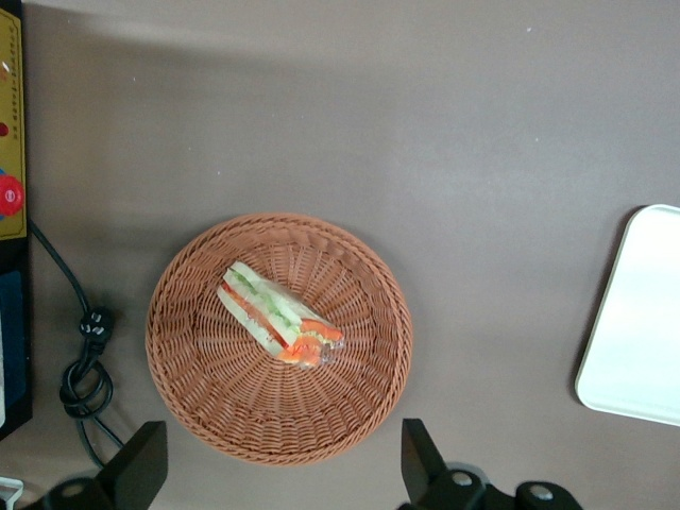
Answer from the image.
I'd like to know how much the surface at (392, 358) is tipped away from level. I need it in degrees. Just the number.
63
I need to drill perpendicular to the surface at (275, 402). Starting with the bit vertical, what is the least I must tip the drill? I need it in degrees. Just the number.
4
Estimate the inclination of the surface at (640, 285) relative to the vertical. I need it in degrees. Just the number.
90
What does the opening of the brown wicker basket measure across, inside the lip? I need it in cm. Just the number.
27
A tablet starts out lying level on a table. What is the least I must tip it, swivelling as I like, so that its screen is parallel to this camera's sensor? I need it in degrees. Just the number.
8
